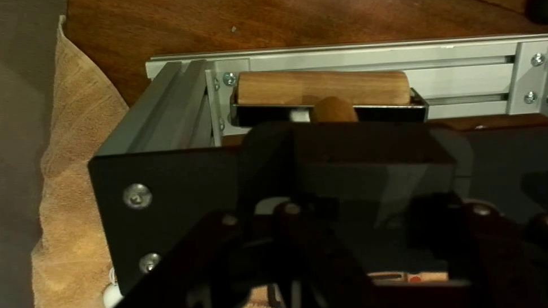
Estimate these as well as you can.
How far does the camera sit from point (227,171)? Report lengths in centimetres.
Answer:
Approximately 20 cm.
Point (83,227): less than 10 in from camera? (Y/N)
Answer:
N.
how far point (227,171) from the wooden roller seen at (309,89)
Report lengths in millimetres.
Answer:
~77 mm
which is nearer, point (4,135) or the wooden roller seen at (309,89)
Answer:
The wooden roller seen at (309,89) is nearer the lens.
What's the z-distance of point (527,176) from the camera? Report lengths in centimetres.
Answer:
The camera is 21 cm from point (527,176).
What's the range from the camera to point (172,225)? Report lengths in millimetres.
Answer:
It's roughly 208 mm from the lens.
